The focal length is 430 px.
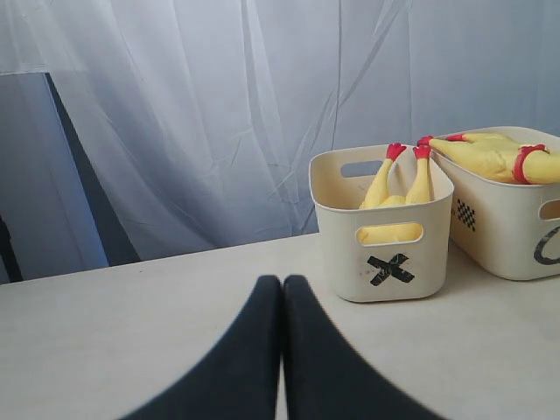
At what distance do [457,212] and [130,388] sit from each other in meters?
0.47

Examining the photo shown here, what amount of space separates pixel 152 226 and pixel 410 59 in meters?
0.67

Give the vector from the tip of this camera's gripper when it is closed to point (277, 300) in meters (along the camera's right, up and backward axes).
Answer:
(-0.002, 0.007, 0.021)

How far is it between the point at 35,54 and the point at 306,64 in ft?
1.66

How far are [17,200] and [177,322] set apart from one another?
0.65m

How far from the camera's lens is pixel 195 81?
2.661 feet

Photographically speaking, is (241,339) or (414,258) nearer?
(241,339)

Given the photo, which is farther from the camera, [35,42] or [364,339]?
[35,42]

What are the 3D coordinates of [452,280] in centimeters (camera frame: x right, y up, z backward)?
(23.8, -12.4, -59.5)

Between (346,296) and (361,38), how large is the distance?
1.535 feet

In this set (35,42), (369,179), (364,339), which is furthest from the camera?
(35,42)

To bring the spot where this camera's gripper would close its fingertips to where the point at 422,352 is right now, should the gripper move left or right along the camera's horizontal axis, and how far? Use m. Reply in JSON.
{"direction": "right", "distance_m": 0.158}

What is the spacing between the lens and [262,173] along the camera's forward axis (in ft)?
2.91

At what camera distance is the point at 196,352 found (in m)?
0.53

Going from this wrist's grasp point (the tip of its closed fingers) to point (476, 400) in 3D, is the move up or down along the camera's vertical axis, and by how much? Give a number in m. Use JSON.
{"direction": "down", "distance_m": 0.171}

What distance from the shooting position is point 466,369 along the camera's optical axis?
1.491 ft

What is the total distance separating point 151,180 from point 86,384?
0.51 meters

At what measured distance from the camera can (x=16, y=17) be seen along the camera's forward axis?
2.555ft

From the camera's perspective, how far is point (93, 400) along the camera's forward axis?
1.567 ft

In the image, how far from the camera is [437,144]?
66.9 centimetres

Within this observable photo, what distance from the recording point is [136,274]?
0.71 m

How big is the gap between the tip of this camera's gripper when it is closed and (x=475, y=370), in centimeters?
41.9

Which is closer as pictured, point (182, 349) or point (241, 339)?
point (241, 339)

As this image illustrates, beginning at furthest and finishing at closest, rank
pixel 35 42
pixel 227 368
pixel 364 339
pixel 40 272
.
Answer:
pixel 40 272
pixel 35 42
pixel 364 339
pixel 227 368

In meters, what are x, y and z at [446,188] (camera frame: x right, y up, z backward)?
(0.219, 0.002, -0.565)

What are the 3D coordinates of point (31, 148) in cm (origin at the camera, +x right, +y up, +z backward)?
(-54.4, 9.2, -95.7)

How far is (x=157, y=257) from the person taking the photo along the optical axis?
1056 mm
